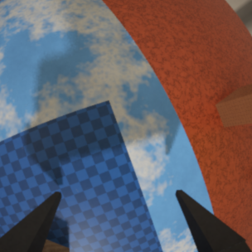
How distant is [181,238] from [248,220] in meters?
2.747

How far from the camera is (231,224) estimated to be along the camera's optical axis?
1.394 meters

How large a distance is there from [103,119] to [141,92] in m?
0.054

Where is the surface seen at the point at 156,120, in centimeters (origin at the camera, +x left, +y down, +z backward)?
(-3.4, -0.6, -16.8)

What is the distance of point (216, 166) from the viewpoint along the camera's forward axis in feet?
4.464

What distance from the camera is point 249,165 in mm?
1579

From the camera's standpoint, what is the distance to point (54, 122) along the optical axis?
137 mm

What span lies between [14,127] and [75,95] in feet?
0.239

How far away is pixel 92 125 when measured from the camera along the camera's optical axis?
0.484 feet

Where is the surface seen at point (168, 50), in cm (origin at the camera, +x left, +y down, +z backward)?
(-44.1, -78.3, -136.9)

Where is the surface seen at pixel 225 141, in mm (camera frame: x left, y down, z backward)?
(-1126, 149, -1440)

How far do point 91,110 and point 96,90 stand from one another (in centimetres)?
2.2

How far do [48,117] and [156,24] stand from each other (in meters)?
1.743

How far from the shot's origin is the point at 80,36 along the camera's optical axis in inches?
6.17

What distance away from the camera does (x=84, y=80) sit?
151mm

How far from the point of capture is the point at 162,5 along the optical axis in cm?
149.3

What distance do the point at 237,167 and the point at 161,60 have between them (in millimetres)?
1560

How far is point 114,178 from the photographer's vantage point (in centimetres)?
14.7
